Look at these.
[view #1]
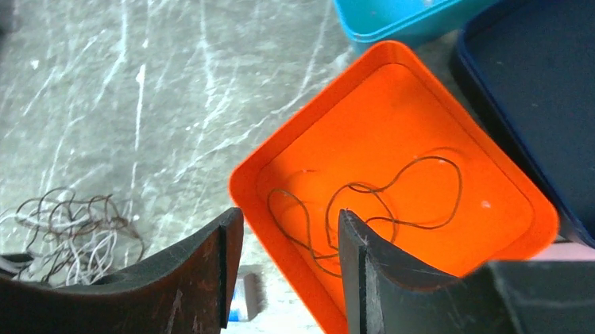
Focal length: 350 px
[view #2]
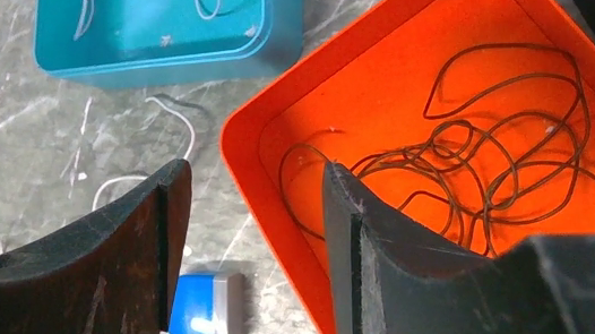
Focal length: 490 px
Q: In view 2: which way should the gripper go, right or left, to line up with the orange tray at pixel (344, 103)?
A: right
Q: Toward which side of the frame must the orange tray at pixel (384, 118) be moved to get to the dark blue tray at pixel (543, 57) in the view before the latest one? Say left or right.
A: right
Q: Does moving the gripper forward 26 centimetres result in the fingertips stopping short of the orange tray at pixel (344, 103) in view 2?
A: no
